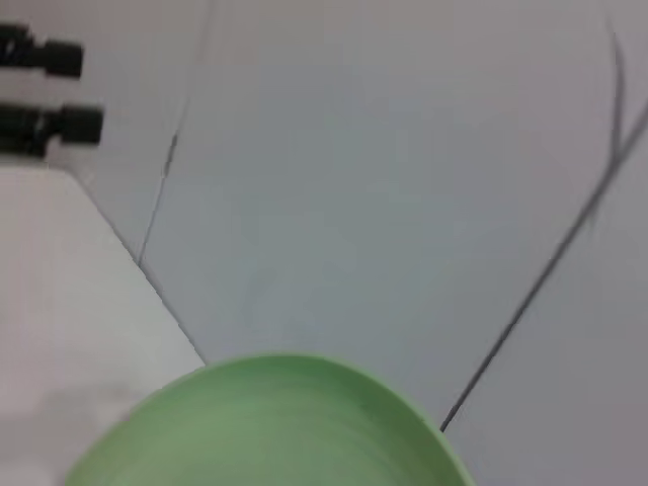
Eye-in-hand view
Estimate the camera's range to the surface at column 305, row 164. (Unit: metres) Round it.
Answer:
0.48 metres
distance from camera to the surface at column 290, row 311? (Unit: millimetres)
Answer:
505 millimetres
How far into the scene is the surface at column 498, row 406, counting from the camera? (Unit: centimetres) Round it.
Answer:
37 centimetres
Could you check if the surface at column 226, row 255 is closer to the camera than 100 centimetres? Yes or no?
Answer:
yes
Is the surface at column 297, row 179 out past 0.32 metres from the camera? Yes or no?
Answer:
yes
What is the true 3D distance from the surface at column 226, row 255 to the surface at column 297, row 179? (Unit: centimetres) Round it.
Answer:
12 centimetres
